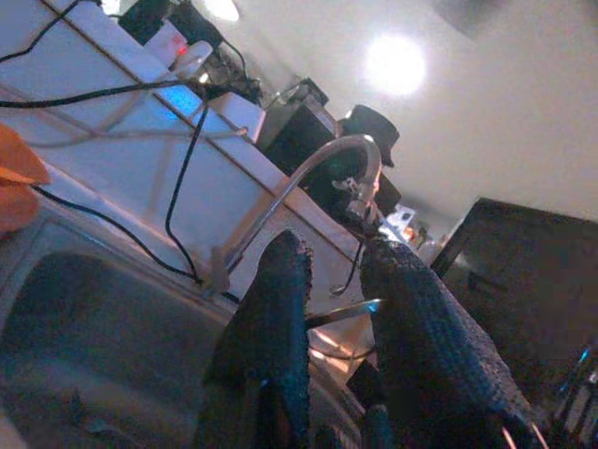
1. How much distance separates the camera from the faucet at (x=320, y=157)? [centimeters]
56.9 centimetres
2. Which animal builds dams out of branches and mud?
The beaver
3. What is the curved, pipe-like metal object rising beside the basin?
A faucet
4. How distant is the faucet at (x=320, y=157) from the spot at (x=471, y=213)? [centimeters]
33.8 centimetres
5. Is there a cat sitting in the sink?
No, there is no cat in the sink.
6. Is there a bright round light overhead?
Yes, there is.
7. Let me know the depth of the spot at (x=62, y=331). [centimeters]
42.8 centimetres
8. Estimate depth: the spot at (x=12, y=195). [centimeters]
33.3 centimetres
